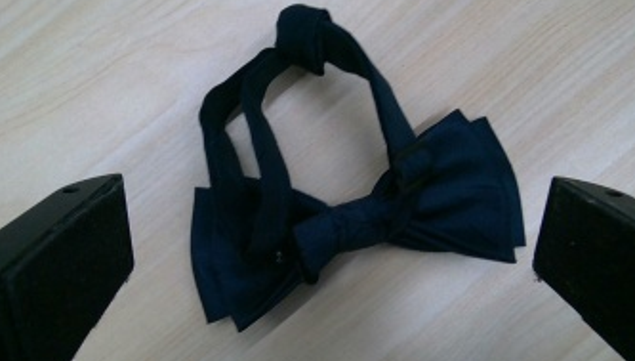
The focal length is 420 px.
Input: In three-dimensional space, how far apart are the spot at (197, 199) and the spot at (487, 144)?
Output: Estimated: 0.107 m.
Input: Give the depth of the spot at (349, 233) relative to the camera.
Output: Maybe 0.138 m.
Input: I need the actual distance from the spot at (21, 159) to the spot at (193, 146), not the on-screen one.
Output: Roughly 0.069 m in a straight line.
Input: Is the spot at (197, 199) at less than 0.09 m from the camera? (yes/no)
Output: No.
Input: How much is the distance from the spot at (460, 140) to the spot at (349, 233)?
Output: They're about 0.052 m apart.
Input: Looking at this photo, what's the depth of the spot at (460, 140)?
Output: 0.147 m from the camera.
Input: Give me the range from the camera to the spot at (117, 125).
Output: That's 0.159 m.
